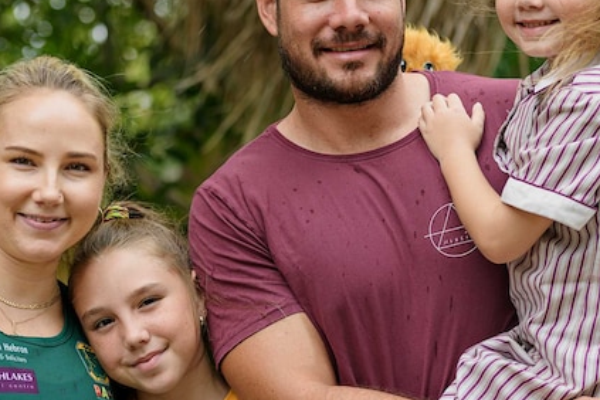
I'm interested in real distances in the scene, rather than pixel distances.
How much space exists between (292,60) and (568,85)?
0.60 meters

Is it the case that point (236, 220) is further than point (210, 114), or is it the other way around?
point (210, 114)

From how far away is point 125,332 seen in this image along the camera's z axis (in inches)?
92.7

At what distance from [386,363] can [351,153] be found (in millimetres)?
454

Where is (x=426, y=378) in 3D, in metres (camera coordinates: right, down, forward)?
(0.25, 0.36, 2.31)

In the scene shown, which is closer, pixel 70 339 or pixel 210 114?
pixel 70 339

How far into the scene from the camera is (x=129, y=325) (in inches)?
93.1

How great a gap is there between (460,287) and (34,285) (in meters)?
0.88

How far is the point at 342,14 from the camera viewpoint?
237cm

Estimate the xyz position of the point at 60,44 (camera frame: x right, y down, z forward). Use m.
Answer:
(-1.10, -0.71, 5.20)

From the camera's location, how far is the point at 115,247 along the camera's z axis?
2.46 meters

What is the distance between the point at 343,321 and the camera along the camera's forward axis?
2308 millimetres

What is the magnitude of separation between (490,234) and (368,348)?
0.36 meters

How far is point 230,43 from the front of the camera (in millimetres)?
3986

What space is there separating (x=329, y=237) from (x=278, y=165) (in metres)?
0.23

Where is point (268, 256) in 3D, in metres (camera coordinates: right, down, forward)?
(-0.06, 0.12, 2.36)

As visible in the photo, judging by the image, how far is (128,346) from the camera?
235 centimetres

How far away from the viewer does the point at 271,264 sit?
2.35m

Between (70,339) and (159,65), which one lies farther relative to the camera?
(159,65)

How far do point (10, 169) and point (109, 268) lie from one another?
0.30m

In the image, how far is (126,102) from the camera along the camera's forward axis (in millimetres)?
4956
